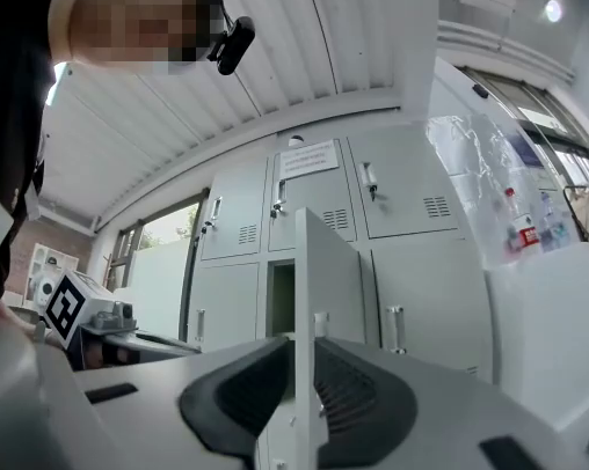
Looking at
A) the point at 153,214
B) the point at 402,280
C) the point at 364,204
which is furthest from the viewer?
the point at 153,214

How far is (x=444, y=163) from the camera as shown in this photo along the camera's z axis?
1.493 ft

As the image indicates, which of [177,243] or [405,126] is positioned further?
[177,243]

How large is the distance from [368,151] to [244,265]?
1.878 feet

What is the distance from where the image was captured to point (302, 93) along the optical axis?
1.379 meters

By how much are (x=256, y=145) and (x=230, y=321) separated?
5.260 ft

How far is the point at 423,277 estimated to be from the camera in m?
0.356

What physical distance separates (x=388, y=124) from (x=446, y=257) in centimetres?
133.0

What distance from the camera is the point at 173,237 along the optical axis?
6.747 ft

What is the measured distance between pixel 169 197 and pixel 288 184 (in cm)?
233.0

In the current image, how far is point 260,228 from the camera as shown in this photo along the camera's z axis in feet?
1.892

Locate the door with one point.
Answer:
[332,267]

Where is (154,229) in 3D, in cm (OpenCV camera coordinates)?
(-217.5, -12.7, 233.5)

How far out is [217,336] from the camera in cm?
46.9

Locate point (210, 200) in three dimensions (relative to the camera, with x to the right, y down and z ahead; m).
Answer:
(-0.371, -0.156, 0.737)

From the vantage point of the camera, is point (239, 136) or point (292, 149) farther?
point (239, 136)

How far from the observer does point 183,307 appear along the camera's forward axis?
4.625 feet

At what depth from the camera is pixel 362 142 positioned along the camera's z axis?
1.923 feet
